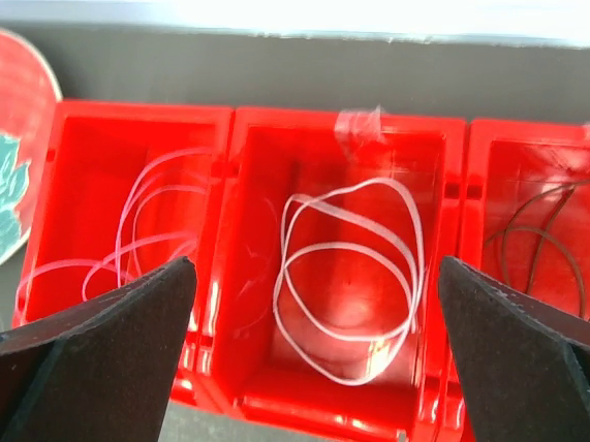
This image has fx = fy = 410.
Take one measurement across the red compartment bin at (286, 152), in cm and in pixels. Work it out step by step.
Physical size ≈ 16.4 cm
Edges: (317, 434), (340, 135)
Size in pixels = sqrt((340 - 317)^2 + (434 - 135)^2) = 300 px
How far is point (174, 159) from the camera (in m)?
0.302
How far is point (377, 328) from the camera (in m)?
0.261
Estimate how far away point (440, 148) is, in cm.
20.3
